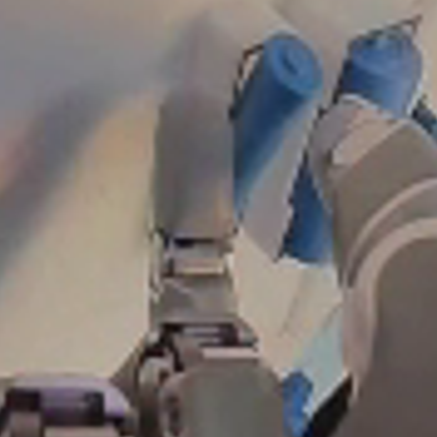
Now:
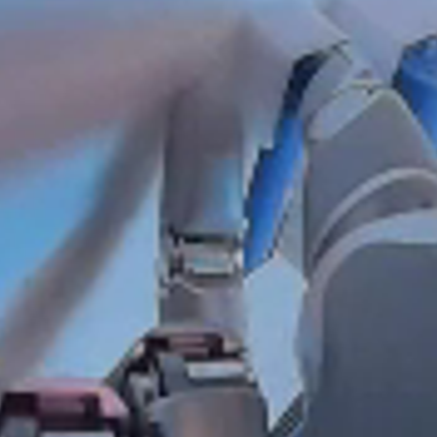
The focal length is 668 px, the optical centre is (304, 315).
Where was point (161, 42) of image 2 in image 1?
[128, 38]
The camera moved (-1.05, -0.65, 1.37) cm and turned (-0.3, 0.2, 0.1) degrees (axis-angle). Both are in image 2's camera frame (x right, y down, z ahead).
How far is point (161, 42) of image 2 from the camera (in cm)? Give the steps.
Same point in image 1: (128, 38)
Lens distortion: too large to triangulate
Depth ≈ 11.0 cm
